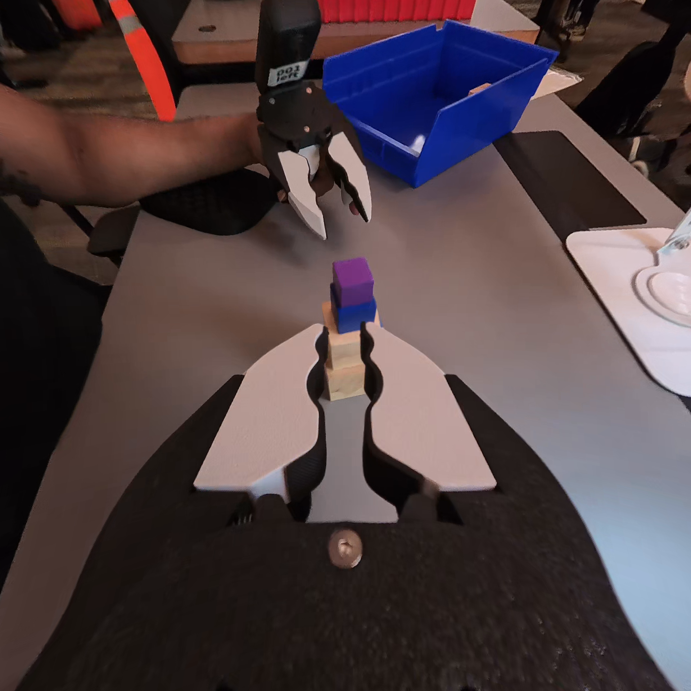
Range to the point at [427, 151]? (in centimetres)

37.8

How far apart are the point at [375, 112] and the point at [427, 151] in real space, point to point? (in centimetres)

22.7

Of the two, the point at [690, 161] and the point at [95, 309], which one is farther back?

point at [690, 161]

